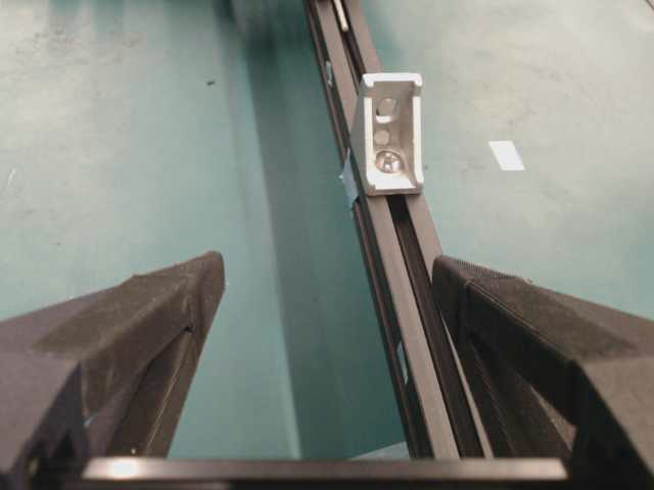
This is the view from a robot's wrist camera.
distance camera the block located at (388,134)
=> 8.5 in
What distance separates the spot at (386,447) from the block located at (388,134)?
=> 3.9 in
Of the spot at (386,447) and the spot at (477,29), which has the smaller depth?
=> the spot at (386,447)
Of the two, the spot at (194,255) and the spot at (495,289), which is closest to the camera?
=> the spot at (495,289)
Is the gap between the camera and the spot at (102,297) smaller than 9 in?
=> yes
